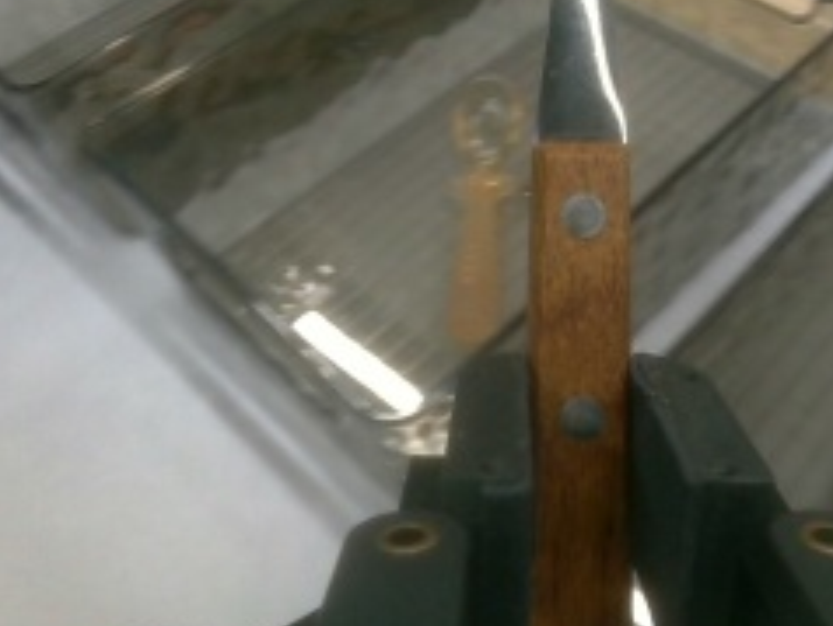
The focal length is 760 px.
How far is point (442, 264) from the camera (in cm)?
30.1
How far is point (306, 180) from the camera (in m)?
0.321
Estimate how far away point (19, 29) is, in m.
0.371
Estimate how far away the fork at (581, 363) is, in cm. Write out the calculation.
Actual size: about 1.1 cm
Edges: (530, 363), (628, 363)
Apparent size = 628 - 530 = 98 px
Depth = focal length * actual size / apparent size = 760 * 1.1 / 98 = 8.5 cm
